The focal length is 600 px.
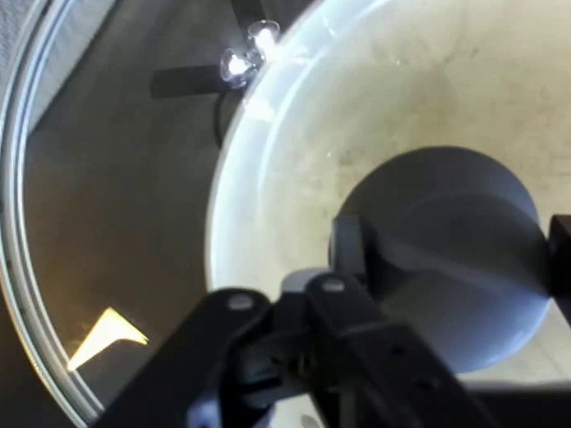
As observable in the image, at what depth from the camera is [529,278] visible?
153 millimetres

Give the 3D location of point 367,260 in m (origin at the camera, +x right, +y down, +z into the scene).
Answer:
(0.022, 0.012, 0.156)

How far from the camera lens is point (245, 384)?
116 mm

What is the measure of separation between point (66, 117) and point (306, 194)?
0.11 meters

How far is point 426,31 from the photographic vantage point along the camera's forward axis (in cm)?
26.2

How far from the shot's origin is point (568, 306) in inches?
5.79

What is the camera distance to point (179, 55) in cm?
26.5

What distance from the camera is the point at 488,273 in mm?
152

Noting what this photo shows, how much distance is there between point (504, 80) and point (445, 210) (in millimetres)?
145

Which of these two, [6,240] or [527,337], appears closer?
[527,337]

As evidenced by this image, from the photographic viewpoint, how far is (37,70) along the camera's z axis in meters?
0.18

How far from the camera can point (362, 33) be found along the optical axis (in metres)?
0.26

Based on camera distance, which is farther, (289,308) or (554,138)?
(554,138)

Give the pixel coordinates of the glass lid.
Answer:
(131, 171)

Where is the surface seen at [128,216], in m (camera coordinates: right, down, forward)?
(-0.071, 0.001, 0.286)

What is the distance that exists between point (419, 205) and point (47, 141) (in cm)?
18.3

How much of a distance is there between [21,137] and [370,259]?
10.9cm

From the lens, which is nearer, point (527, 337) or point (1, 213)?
point (527, 337)
